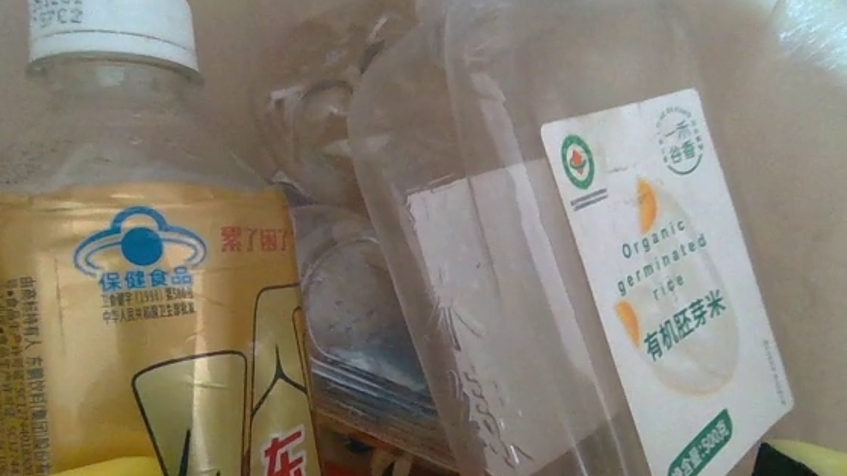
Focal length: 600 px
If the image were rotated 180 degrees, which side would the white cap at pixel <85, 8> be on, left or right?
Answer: right
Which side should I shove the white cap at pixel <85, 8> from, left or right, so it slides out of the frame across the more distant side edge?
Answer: left
